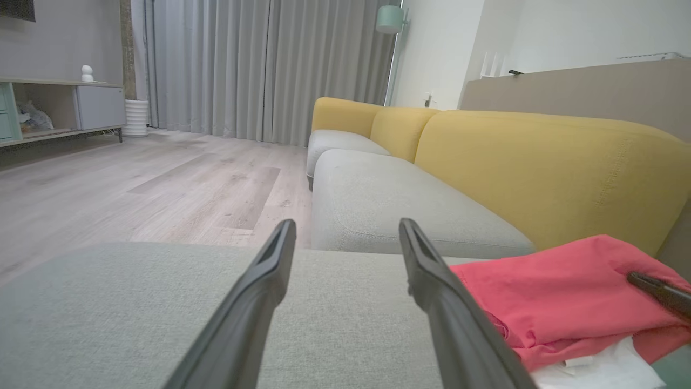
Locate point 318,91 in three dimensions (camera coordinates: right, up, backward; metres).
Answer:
(-0.339, 1.482, -3.398)

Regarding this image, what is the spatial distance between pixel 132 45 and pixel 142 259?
126.93 inches

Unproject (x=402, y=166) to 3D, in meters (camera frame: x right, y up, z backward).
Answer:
(0.273, 0.186, -1.259)

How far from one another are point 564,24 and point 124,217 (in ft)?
7.66

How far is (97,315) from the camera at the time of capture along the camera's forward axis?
0.774ft

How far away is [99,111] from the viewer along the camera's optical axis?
1999 mm

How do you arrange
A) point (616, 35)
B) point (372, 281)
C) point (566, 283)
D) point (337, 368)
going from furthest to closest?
point (616, 35) > point (372, 281) > point (566, 283) > point (337, 368)

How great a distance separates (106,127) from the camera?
209.0 cm

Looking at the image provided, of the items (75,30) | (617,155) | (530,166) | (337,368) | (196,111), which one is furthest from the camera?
(196,111)

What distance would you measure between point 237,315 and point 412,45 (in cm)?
328.2

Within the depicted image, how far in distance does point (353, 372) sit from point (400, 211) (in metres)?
0.49

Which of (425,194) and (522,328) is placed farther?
(425,194)

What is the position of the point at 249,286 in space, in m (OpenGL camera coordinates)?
(-0.026, -0.022, -0.072)

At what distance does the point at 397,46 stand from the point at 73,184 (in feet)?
11.13

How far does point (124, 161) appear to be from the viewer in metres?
1.85

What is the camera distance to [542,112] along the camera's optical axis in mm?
1120

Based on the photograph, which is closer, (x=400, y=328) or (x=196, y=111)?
(x=400, y=328)

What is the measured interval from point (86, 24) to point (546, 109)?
3432mm

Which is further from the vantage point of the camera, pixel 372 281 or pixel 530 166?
pixel 530 166

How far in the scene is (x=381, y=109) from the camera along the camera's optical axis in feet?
8.58

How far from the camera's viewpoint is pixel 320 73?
3.33 m

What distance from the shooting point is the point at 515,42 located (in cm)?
163.7

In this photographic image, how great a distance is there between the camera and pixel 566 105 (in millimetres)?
1011
